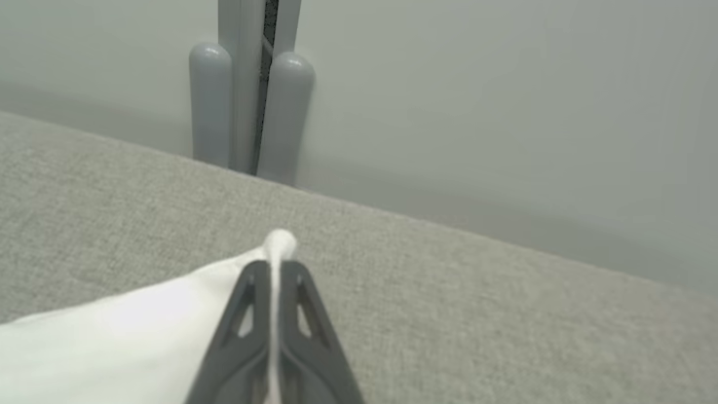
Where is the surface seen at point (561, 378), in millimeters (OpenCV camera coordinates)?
(64, 56, 158)

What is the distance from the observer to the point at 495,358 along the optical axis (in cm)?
15.4

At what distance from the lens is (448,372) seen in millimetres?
145

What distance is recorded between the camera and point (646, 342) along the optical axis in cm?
17.6

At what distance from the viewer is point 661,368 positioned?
172 millimetres

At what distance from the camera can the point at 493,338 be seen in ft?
0.522

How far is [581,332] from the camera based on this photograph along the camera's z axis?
0.558ft

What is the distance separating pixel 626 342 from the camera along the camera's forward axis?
17.4cm

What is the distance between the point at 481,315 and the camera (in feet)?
0.536

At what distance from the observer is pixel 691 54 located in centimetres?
29.8
